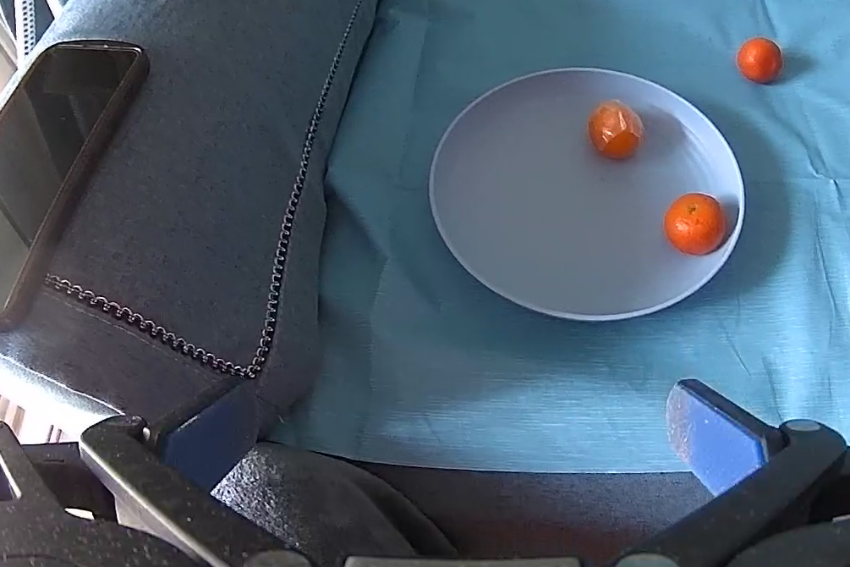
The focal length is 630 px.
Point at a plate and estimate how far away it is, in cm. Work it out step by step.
Location: (557, 226)
Endpoints: (430, 194), (743, 194)
Size in pixels = 743 − 430 = 313 px
Actual size ≈ 19.9 cm
Distance from the camera = focal length × actual size ÷ size in pixels = 630 × 19.9 ÷ 313 = 40.1 cm
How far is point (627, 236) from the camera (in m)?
0.38
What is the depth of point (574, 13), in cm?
51.9
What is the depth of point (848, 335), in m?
0.33
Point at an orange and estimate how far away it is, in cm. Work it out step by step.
Location: (693, 222)
Endpoints: (695, 193), (695, 254)
Size in pixels = 254 − 193 = 61 px
Actual size ≈ 3.7 cm
Distance from the camera = focal length × actual size ÷ size in pixels = 630 × 3.7 ÷ 61 = 38.2 cm
